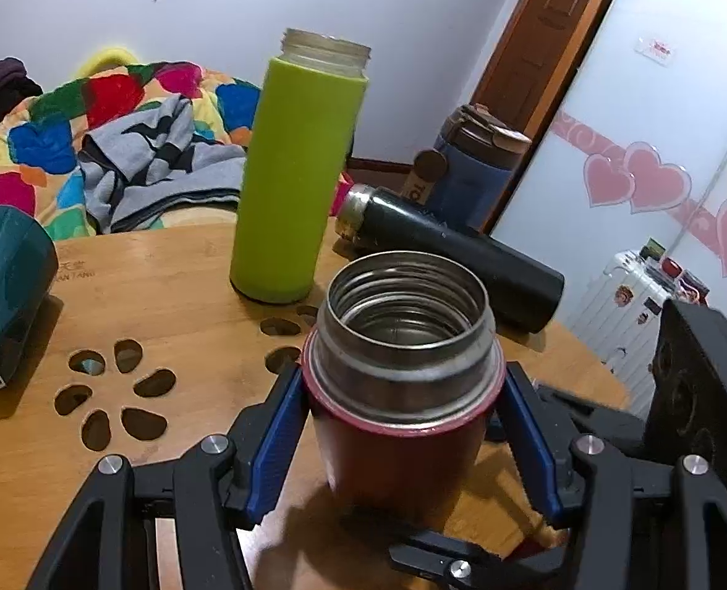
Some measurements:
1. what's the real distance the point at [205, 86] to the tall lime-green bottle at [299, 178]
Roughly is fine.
Around 32 in.
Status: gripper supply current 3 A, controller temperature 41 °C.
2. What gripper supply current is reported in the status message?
The reported gripper supply current is 3 A.
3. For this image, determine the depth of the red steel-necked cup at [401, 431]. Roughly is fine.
Maybe 4 in.
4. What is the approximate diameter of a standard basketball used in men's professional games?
Approximately 24 centimetres.
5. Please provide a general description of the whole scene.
A gripper is positioned around an open red container with a metal neck at a wooden table. Several other bottles and containers rest on the table, some upright and some lying on their sides. Behind it are a multicoloured quilt with grey clothing on it, a brown door and a pale surface decorated with pink hearts.
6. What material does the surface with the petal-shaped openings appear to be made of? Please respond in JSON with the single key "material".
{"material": "wood"}
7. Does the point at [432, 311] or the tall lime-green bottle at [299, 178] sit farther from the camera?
The tall lime-green bottle at [299, 178].
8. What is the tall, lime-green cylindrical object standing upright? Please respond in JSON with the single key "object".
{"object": "bottle"}
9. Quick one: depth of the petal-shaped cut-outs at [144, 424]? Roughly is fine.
The depth is 7 in.
